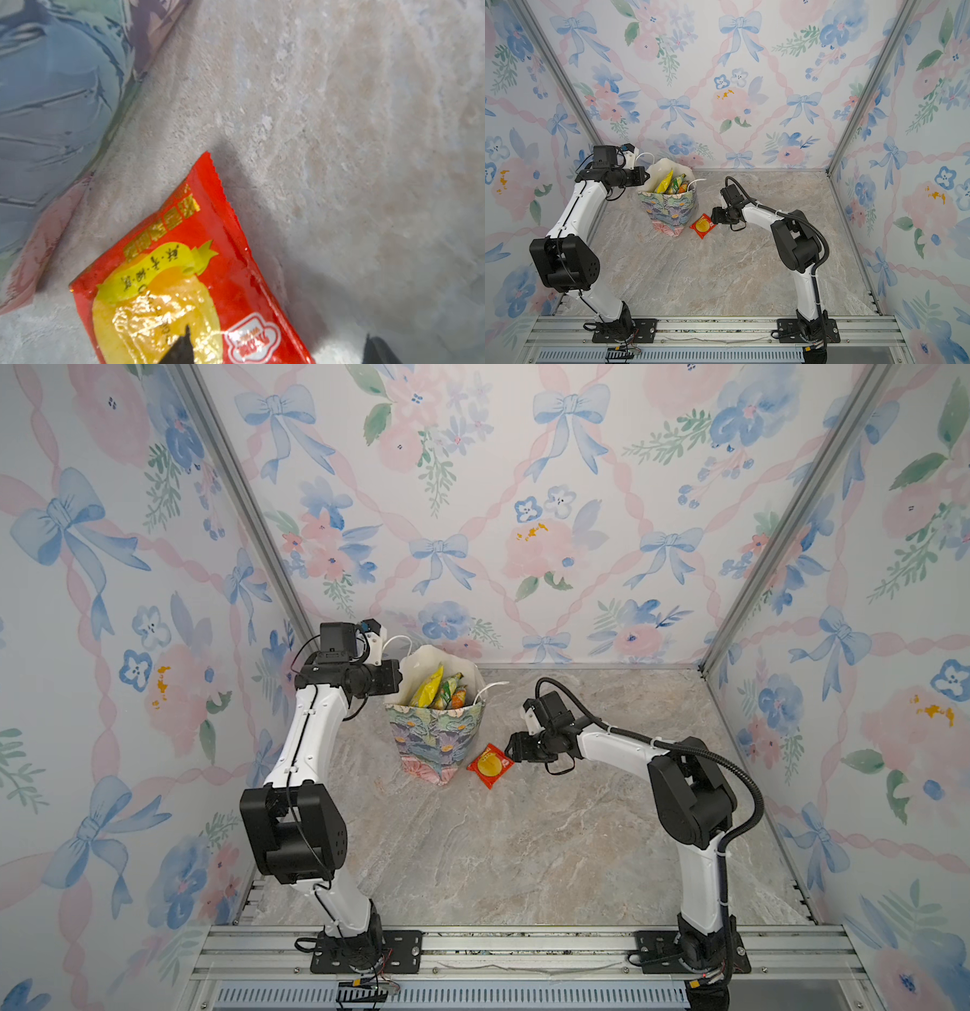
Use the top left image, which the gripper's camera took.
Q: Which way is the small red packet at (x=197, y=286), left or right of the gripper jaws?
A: left
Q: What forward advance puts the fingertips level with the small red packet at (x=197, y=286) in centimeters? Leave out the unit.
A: 2.8
